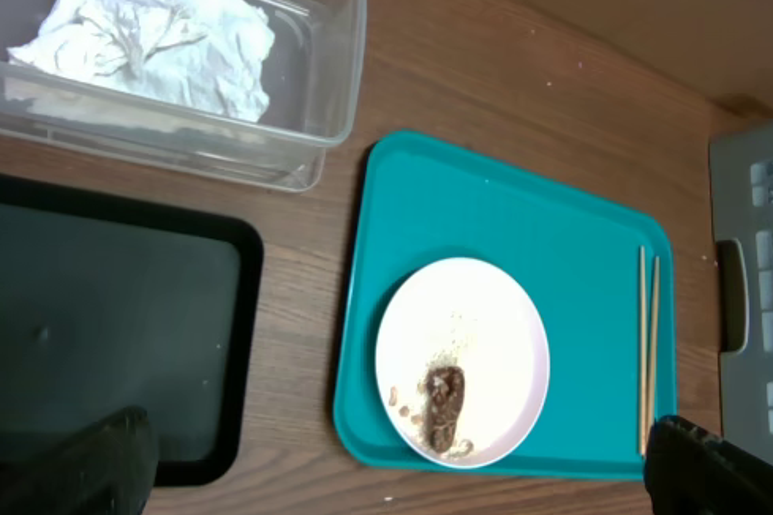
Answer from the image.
Along the tool's pointing axis, how far past the tip is the teal tray @ x=452, y=204? Use metres. Round it. Number only.
0.41
Which direction and how far sideways to align the fingertips with the teal tray @ x=452, y=204? Use metres. Round it.
0.05 right
Relative to the gripper, is the round white plate @ x=462, y=319 on the left? Yes or no?
no
The gripper needs to line up with the black tray @ x=76, y=293; what side-to-side move does that take? Use metres. Round it.
0.23 left
Approach-axis distance from fingertips to the black tray @ x=76, y=293, please. Use metres. Round it. Number only.
0.24
